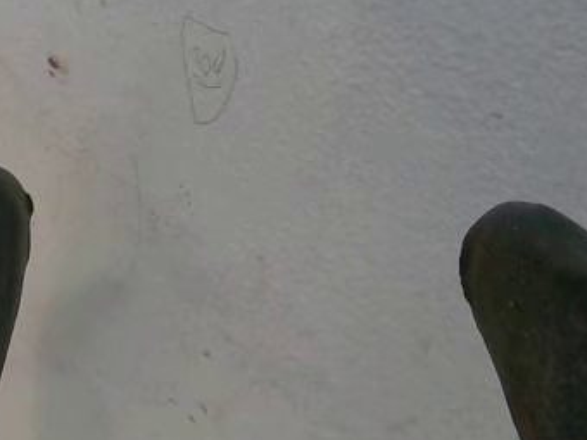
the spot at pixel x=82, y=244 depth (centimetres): 40
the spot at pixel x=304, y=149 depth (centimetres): 26
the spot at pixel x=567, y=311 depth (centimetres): 8
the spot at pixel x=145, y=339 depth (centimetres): 39
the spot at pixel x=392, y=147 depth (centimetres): 23
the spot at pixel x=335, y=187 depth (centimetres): 25
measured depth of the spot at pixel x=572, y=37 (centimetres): 18
